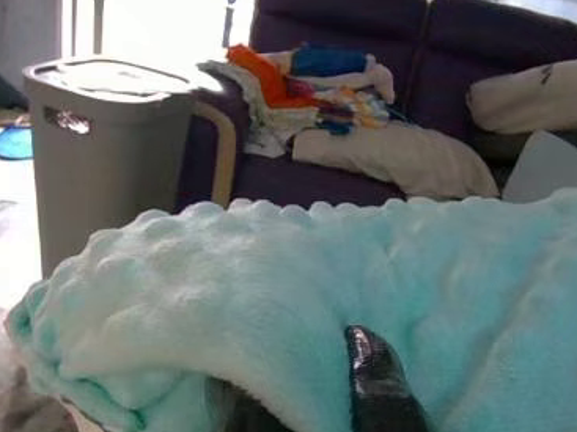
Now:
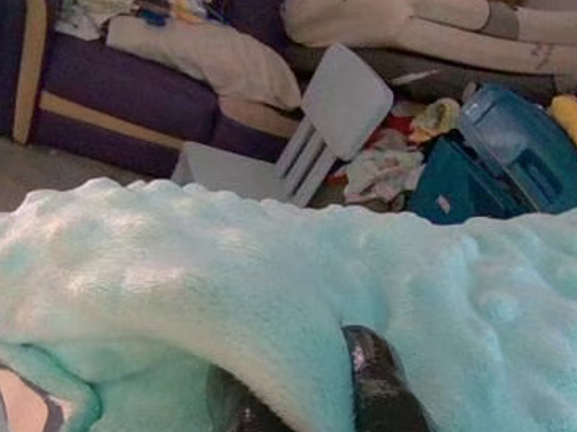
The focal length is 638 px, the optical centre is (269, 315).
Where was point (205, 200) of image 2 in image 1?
moved
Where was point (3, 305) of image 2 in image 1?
moved
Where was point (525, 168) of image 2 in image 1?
out of view
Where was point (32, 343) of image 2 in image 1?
moved
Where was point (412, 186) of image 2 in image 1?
out of view
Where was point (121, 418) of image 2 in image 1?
moved
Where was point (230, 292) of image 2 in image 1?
moved
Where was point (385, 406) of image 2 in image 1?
on the gripper
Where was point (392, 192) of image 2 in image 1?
out of view
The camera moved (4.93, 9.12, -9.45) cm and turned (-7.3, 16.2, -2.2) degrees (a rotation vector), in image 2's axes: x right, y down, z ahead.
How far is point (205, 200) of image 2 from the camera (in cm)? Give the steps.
Match in image 1: it moved, so can't triangulate
Estimated depth ≈ 14.2 cm
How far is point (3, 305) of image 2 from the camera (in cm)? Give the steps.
Match in image 1: it moved, so can't triangulate
Estimated depth ≈ 12.4 cm
